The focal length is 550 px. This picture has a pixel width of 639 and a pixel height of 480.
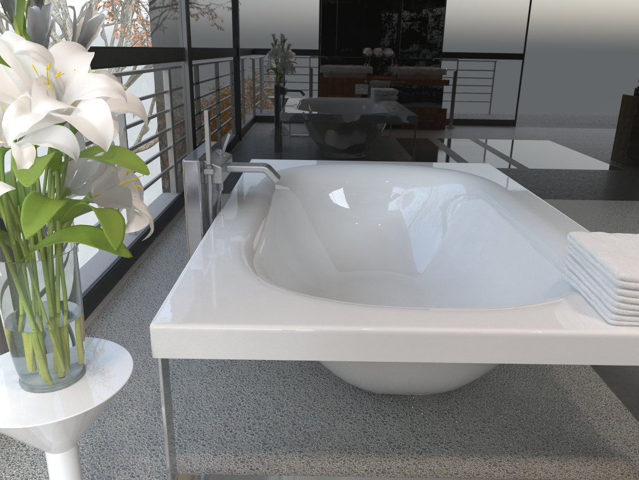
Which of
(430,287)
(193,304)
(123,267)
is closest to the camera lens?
(193,304)

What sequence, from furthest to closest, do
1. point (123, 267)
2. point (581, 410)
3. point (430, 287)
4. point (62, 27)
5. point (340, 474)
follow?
point (62, 27), point (123, 267), point (430, 287), point (581, 410), point (340, 474)

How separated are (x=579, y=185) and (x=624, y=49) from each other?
3.36ft

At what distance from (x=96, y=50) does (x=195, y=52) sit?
172cm

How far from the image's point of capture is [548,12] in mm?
3925

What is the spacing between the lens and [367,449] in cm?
159

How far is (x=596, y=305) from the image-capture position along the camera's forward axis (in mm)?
1331

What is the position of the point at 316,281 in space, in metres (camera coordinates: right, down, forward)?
(-0.02, 0.21, 2.50)

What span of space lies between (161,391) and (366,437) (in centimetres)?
65

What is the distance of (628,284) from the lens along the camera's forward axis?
1.23 metres

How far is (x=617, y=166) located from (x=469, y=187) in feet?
7.36

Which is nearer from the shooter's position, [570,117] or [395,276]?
[395,276]

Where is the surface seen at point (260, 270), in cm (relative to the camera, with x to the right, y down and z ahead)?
(-17, 10, 161)

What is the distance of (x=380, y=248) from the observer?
2.88 metres

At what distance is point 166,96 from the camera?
608 cm

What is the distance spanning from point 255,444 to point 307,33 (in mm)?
3130

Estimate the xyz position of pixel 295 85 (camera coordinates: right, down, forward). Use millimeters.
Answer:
(-177, -1095, 4086)

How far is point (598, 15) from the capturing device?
3.94m

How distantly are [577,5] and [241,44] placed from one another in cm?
240

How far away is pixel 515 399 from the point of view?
72.4 inches

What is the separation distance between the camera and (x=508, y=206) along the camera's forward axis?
7.52ft

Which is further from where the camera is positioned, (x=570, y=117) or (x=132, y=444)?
(x=570, y=117)

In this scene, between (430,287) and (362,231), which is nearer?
(430,287)
